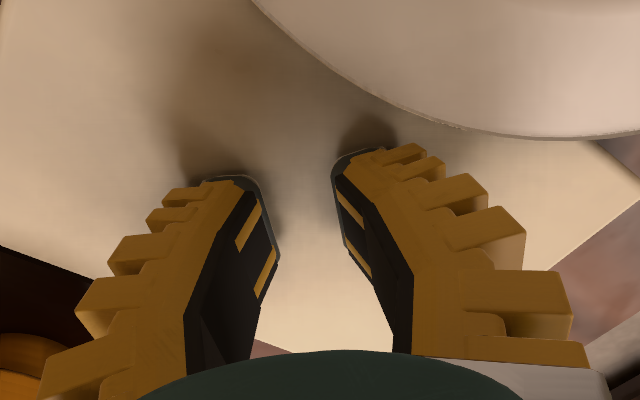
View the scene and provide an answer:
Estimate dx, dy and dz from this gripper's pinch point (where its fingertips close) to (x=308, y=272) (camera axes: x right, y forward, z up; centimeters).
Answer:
(0.0, 2.7, -1.7)

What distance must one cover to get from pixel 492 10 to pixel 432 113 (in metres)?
0.03

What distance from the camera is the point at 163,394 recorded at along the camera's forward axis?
0.04 meters

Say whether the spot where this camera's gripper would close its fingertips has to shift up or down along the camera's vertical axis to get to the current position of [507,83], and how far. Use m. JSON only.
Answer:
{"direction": "up", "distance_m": 0.037}

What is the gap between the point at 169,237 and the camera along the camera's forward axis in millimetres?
96

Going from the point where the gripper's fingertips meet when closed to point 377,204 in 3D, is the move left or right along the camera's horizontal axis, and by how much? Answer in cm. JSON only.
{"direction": "right", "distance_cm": 1.7}

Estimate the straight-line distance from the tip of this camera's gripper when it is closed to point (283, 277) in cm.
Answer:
3.4

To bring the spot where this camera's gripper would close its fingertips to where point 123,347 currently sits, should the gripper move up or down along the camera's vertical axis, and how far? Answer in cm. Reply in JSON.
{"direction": "down", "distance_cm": 1.7}

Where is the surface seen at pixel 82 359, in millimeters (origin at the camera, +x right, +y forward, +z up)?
(-40, 72, -27)

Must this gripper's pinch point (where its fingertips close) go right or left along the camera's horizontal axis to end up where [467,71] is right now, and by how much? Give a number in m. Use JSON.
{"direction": "right", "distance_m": 0.040}

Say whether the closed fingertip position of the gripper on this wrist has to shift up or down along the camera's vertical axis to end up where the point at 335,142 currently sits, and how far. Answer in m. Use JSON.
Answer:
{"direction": "up", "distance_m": 0.024}

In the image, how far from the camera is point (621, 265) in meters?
0.18

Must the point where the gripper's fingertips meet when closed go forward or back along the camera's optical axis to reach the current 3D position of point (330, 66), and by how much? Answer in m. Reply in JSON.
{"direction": "back", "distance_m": 0.022}

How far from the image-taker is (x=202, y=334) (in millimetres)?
76

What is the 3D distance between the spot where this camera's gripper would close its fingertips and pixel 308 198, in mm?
13

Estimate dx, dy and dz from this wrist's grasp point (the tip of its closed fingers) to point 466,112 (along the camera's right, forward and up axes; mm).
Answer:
(41, -13, 30)

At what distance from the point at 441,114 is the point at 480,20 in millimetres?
22

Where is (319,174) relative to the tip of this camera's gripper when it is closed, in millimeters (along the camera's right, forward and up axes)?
(4, 5, 16)

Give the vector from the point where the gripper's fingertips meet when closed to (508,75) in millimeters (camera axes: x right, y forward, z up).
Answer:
(50, -16, 38)

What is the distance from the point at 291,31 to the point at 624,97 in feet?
0.28
